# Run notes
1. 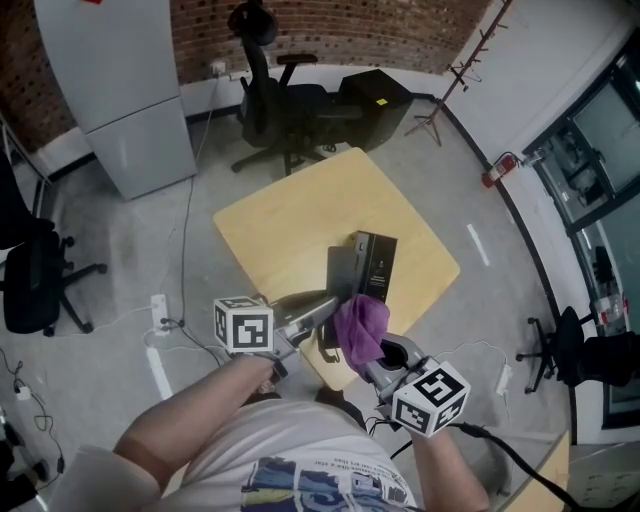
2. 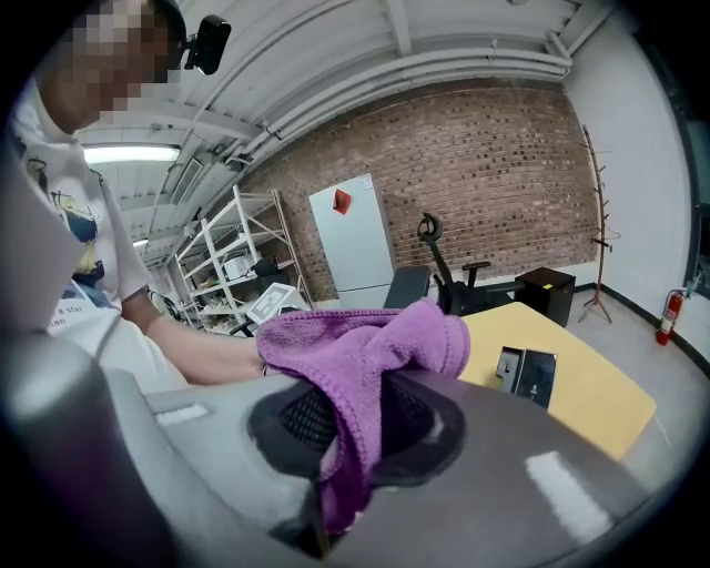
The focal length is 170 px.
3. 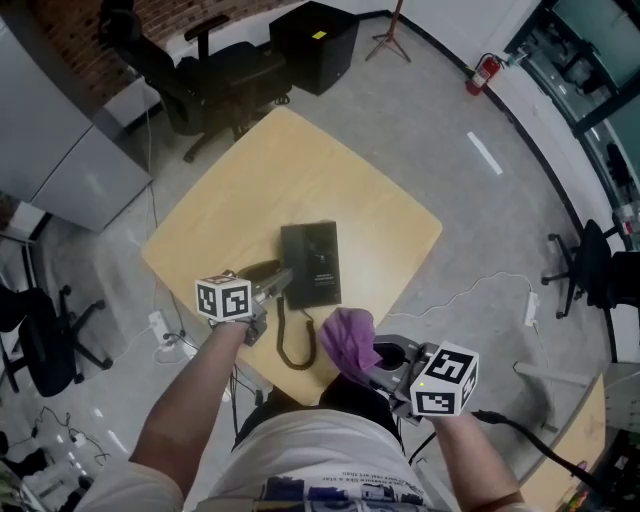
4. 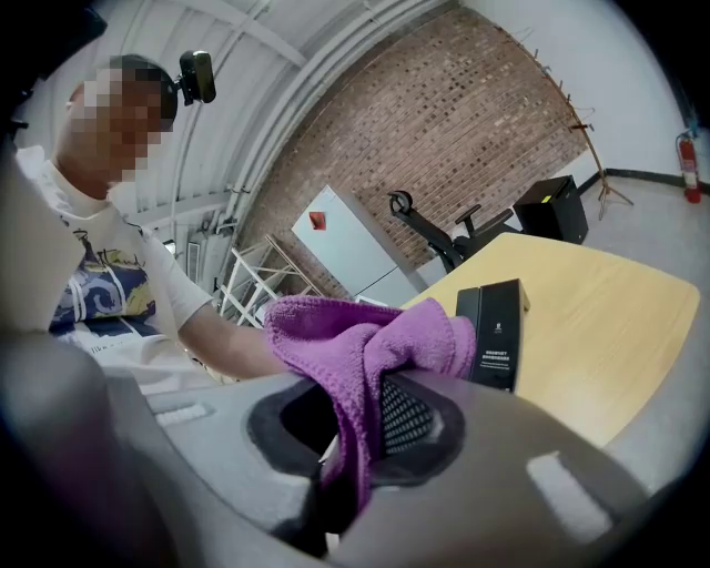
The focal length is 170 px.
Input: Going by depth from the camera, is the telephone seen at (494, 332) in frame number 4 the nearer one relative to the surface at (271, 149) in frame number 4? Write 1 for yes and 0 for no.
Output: 1
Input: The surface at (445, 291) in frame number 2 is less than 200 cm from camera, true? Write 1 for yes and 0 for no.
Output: 1
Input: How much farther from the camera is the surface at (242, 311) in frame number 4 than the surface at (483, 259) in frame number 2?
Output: 75 cm
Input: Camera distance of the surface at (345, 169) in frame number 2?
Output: 154 cm
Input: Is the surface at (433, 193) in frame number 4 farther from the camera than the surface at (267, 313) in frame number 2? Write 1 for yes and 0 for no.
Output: 1
